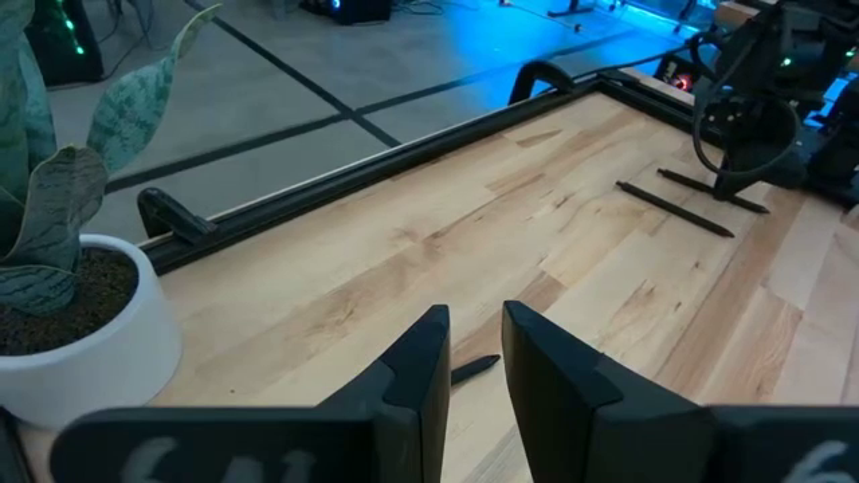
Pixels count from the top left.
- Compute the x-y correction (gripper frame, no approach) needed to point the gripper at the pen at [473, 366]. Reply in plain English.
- The in-plane displacement from the gripper axis to the pen at [473, 366] amounts to 1 inch right and 6 inches down.
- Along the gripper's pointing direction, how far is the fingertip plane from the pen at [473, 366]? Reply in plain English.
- For the fingertips to be even with the pen at [473, 366], the arm must advance 7 inches.
